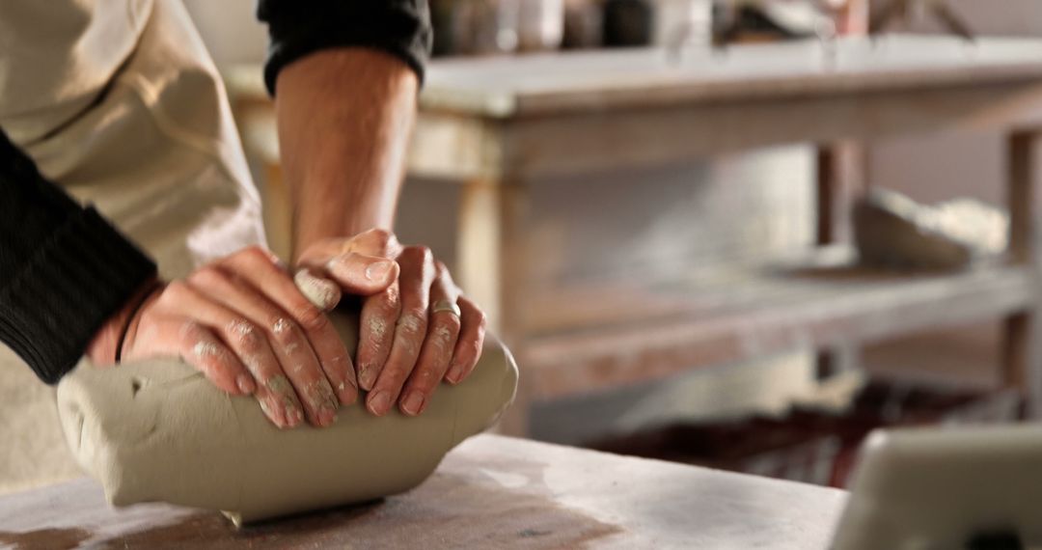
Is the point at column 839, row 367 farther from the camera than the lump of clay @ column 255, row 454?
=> yes
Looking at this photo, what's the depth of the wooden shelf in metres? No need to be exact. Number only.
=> 3.5
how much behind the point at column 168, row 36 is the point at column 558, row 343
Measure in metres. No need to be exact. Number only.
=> 1.2
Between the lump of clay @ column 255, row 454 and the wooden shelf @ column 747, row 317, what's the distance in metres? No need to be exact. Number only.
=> 2.0
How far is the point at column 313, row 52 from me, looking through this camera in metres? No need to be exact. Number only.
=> 2.1
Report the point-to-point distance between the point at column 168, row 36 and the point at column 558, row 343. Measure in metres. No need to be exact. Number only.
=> 1.3
